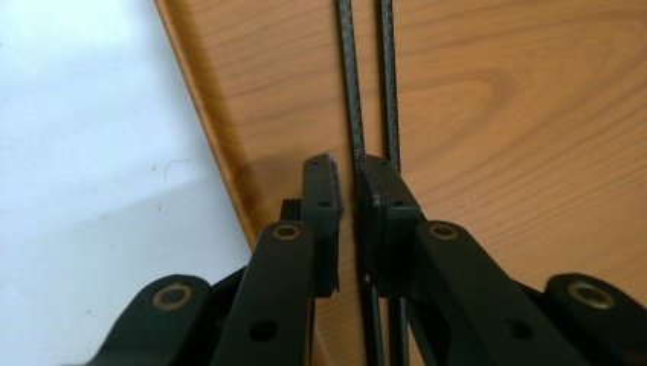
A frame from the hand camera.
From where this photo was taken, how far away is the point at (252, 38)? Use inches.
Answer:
Approximately 4.6 in.
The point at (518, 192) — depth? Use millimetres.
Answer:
Approximately 130 mm.
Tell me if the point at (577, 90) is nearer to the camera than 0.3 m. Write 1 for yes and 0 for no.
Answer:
1
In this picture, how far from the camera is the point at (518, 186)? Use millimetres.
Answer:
Approximately 130 mm.
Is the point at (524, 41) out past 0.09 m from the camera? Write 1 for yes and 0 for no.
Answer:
1
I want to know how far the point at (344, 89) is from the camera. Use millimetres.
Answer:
Approximately 121 mm.
